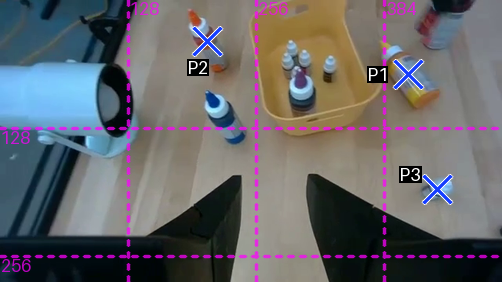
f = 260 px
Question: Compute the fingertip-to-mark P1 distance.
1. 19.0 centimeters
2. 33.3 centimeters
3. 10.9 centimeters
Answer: 2

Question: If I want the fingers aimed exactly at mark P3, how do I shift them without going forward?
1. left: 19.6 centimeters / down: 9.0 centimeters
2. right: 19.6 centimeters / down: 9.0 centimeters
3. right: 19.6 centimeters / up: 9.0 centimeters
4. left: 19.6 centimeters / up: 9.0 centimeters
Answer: 2

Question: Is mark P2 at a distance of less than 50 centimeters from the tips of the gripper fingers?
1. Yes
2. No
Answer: 1

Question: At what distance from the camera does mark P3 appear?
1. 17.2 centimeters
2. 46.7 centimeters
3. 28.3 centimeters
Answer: 3

